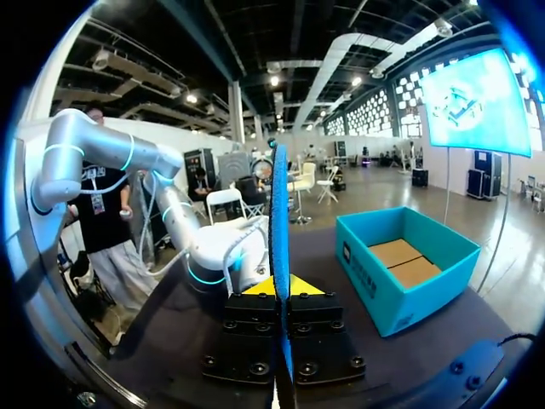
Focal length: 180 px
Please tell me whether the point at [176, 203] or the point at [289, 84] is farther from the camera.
the point at [289, 84]
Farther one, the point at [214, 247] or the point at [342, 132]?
the point at [342, 132]
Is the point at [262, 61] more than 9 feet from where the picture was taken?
yes
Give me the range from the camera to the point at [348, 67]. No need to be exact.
roughly 16 feet
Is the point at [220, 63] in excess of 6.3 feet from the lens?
yes
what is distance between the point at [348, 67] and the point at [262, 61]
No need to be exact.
roughly 11 feet
